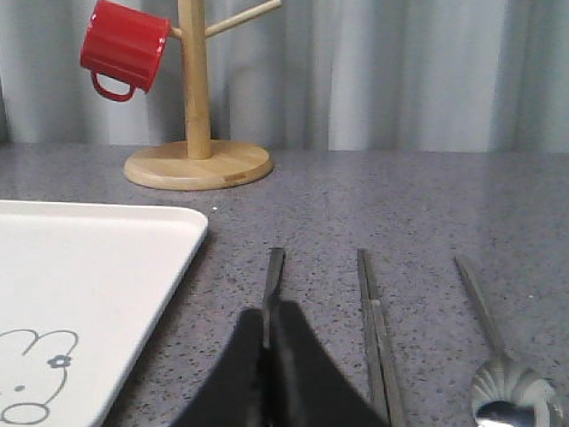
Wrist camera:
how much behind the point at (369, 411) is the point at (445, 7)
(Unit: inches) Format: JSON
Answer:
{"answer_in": 21.1}
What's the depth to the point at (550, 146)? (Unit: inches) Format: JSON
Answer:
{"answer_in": 26.0}
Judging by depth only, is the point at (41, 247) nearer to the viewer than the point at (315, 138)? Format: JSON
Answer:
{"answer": true}
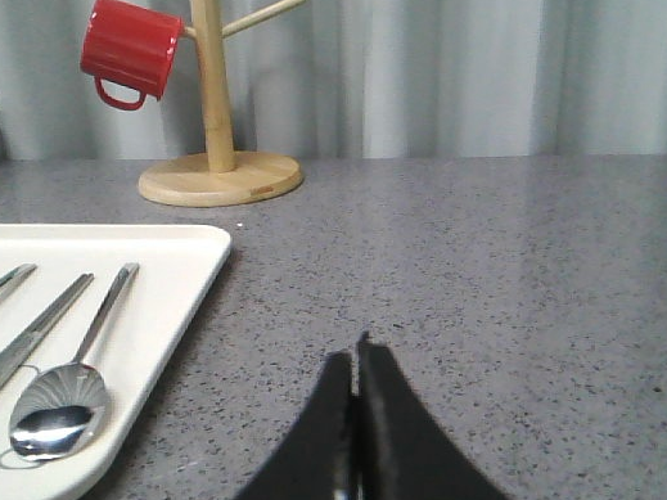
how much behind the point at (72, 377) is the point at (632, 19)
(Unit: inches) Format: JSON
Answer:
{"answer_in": 12.4}
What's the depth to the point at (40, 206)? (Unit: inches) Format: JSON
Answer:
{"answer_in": 21.3}
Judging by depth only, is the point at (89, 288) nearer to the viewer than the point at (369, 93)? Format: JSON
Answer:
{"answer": true}
